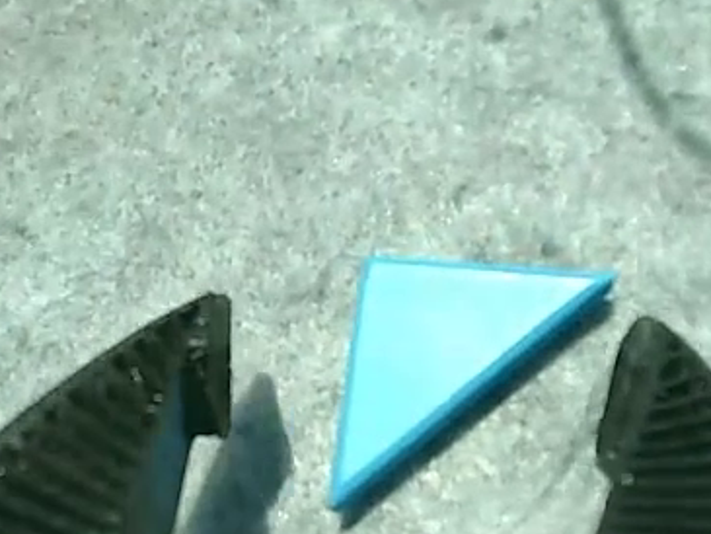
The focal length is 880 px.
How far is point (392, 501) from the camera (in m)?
0.12
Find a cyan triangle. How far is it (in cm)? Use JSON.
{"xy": [447, 330], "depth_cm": 11.5}
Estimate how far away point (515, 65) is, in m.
0.14
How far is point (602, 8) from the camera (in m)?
0.14
